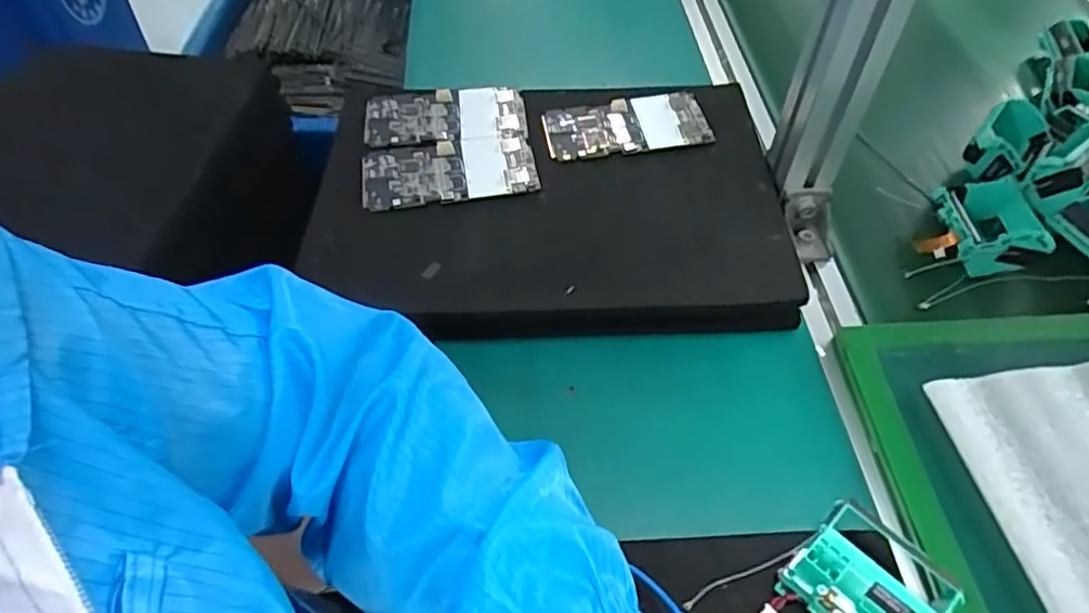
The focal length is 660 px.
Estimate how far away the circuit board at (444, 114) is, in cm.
53.6
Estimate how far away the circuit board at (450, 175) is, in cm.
50.7
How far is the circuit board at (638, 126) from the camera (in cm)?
54.2
